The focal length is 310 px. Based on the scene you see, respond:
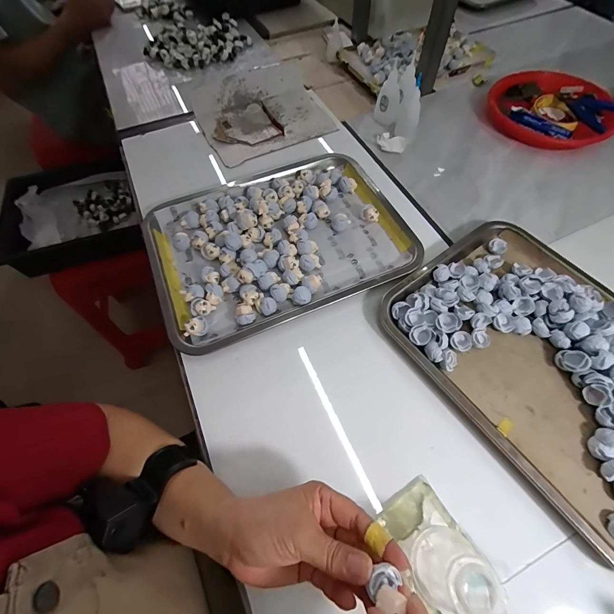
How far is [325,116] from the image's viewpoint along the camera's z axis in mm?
644

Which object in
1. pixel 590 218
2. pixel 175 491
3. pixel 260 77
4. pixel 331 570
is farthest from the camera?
pixel 260 77

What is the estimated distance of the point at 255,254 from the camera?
1.438ft

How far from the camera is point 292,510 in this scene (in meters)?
0.234

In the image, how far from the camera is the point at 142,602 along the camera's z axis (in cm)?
20.8

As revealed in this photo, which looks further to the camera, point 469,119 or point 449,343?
point 469,119

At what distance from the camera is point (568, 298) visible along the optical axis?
0.368 m

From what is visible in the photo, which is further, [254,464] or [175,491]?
[254,464]

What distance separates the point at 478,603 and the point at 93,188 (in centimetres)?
156.5

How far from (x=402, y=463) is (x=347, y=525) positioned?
5.86 inches

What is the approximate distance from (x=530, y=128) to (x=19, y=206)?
147.0 centimetres

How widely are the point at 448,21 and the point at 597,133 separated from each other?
31.4 cm

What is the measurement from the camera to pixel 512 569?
277 millimetres

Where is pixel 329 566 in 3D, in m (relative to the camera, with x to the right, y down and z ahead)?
(0.016, 0.178, 0.210)

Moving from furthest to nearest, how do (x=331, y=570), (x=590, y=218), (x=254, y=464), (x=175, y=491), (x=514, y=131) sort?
(x=514, y=131) > (x=590, y=218) > (x=254, y=464) > (x=175, y=491) > (x=331, y=570)

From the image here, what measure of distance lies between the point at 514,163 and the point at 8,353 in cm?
152.7

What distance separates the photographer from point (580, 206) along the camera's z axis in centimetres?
47.6

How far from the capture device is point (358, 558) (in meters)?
0.207

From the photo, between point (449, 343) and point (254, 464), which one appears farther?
point (449, 343)

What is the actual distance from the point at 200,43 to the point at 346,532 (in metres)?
1.611

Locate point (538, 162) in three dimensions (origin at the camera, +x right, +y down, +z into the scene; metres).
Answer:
(0.397, -0.247, 0.522)

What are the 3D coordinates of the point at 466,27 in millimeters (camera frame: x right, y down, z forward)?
(376, -657, 718)

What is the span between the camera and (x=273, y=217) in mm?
481
